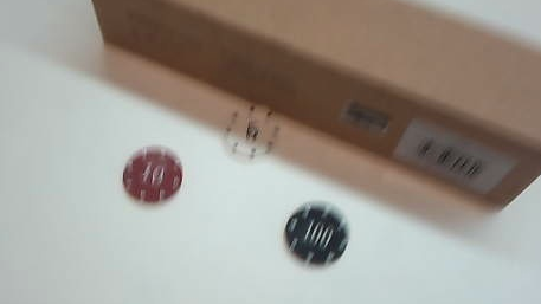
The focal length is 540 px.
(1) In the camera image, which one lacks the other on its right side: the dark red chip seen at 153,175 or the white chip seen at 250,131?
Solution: the white chip
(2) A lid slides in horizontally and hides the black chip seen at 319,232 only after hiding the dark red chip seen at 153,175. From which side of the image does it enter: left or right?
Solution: left
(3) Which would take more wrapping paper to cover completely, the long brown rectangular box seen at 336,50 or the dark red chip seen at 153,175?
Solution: the long brown rectangular box
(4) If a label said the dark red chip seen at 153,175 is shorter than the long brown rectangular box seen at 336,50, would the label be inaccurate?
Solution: no
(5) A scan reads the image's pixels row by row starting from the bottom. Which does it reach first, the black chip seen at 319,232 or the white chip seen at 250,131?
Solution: the black chip
